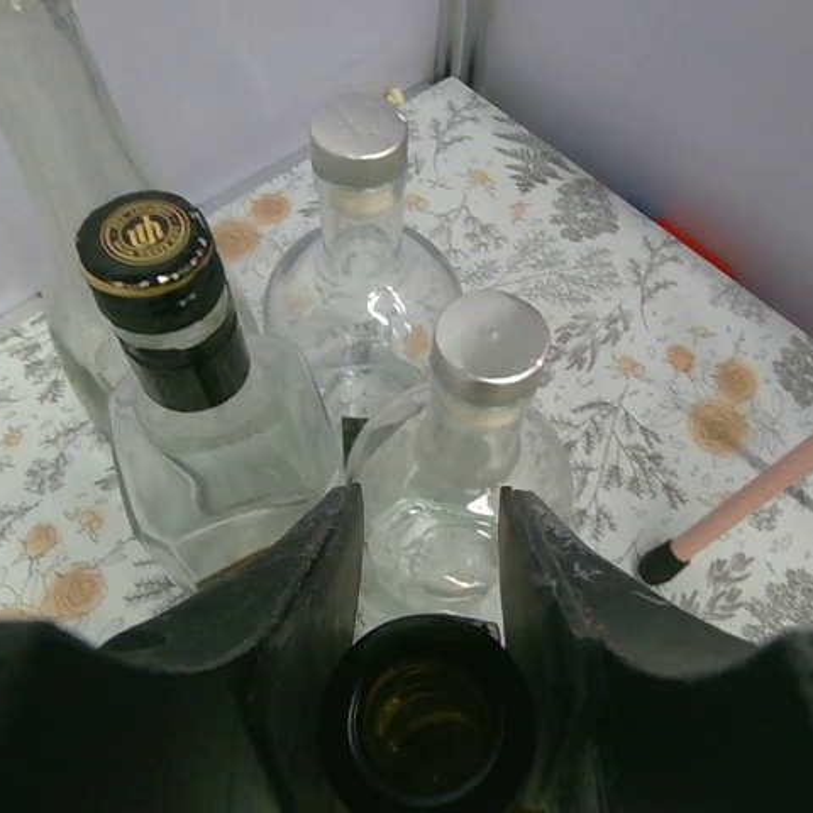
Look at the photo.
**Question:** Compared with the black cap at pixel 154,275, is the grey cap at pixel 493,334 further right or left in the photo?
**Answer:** right

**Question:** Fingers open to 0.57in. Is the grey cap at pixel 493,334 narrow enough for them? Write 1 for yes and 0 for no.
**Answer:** 0

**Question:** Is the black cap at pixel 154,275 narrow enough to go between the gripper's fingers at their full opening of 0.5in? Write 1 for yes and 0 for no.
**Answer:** 0

